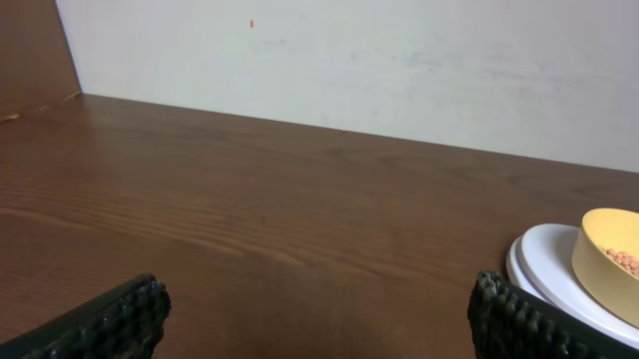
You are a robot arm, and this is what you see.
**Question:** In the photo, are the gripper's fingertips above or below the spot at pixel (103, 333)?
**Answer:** The gripper's fingertips appear above the spot at pixel (103, 333) in the photo.

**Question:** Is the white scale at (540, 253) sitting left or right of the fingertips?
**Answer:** Going by the photo, right.

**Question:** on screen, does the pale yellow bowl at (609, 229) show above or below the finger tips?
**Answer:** In the picture, the pale yellow bowl at (609, 229) is above the finger tips.

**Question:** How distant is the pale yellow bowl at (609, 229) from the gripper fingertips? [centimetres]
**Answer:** I estimate 35.6 centimetres.

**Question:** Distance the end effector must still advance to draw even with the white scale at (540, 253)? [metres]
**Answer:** I'd say 0.181 metres.

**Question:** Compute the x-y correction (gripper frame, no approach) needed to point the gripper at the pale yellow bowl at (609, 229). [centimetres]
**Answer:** The gripper should go 28.1 centimetres right and 11.0 centimetres down.

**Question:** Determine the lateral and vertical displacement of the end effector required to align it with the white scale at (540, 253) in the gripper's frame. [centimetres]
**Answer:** The in-plane displacement from the gripper axis to the white scale at (540, 253) amounts to 21.4 centimetres right and 13.2 centimetres down.

